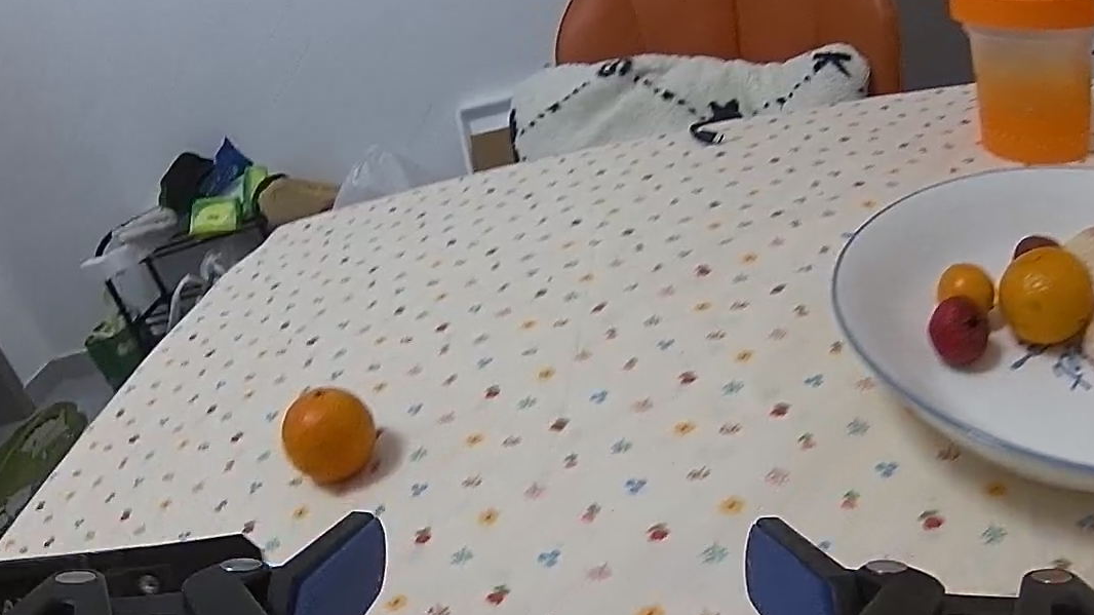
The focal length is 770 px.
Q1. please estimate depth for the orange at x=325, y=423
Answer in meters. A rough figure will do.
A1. roughly 0.30 meters

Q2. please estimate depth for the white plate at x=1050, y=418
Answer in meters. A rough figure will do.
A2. roughly 0.22 meters

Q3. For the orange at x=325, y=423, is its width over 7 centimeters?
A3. no

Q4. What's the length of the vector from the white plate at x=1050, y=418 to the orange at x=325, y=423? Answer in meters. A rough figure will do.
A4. roughly 0.27 meters

